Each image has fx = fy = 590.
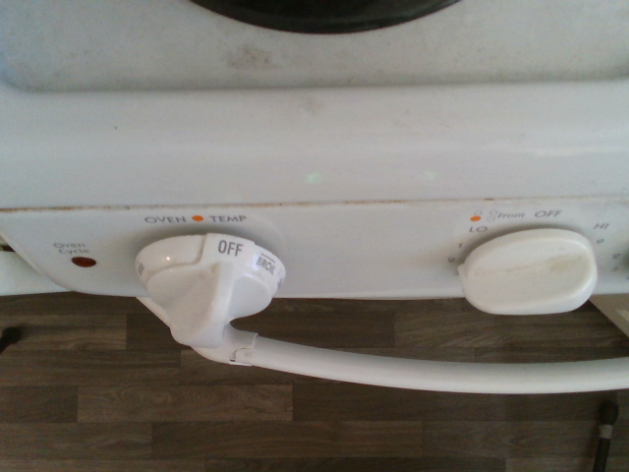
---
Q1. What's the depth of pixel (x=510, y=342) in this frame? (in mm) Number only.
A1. 1072

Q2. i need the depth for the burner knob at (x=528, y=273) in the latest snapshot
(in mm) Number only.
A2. 235

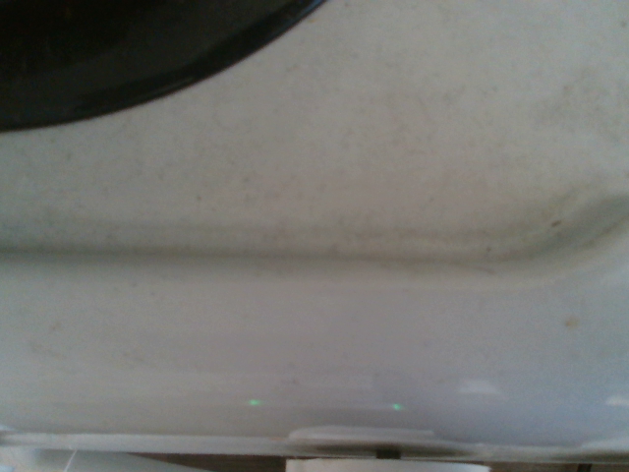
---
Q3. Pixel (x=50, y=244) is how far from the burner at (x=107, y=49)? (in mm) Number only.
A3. 34

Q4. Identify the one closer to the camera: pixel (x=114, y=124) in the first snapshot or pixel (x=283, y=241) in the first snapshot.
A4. pixel (x=114, y=124) in the first snapshot

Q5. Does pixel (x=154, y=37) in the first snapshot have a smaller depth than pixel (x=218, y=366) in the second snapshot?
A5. No

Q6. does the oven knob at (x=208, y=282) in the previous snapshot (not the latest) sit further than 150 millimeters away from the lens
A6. Yes

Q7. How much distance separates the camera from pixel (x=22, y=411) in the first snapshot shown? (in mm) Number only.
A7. 1085

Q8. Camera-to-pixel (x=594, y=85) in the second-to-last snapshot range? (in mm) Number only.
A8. 191

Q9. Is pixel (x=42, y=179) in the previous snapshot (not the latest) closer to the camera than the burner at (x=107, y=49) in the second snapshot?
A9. No

